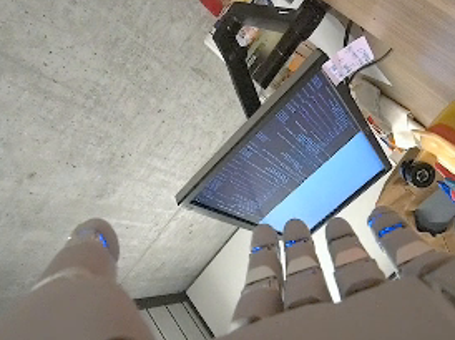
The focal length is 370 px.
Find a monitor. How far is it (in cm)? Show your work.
Pixel: (299, 161)
Endpoints: (237, 224), (356, 106)
Apparent span = sqrt((356 - 237)**2 + (224 - 106)**2) = 168 px
True span ~ 35.7 cm
Depth = focal length * true span / apparent span = 370 * 35.7 / 168 = 78.6 cm
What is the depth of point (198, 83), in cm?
139.6
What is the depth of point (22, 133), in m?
1.09
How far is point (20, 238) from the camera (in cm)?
136.3
